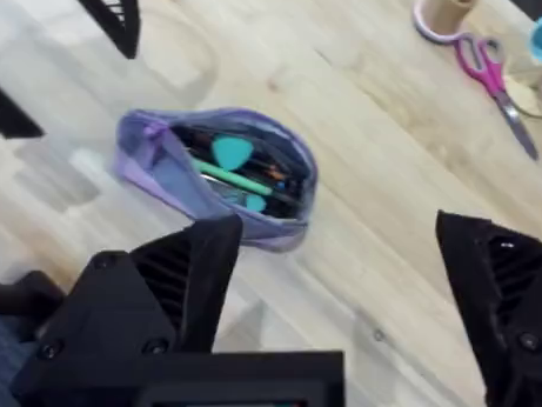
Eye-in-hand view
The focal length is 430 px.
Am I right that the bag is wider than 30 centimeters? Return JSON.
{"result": false}
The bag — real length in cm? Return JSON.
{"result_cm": 20.5}
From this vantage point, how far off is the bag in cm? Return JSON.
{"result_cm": 43.3}
